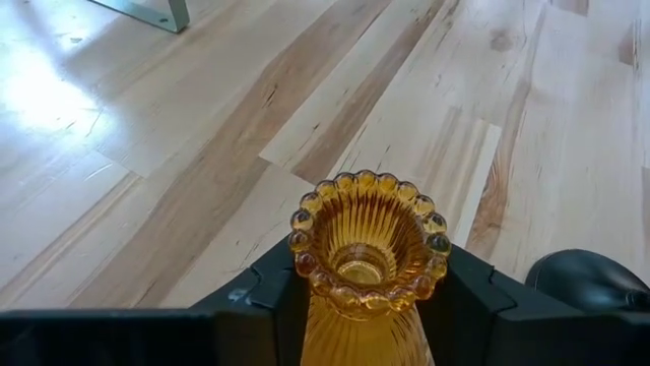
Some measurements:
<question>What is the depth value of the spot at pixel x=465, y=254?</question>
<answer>3.1 in</answer>
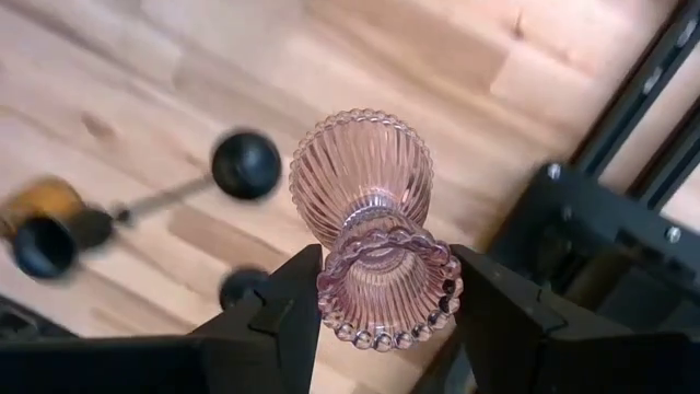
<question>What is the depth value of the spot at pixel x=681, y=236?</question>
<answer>11.0 in</answer>
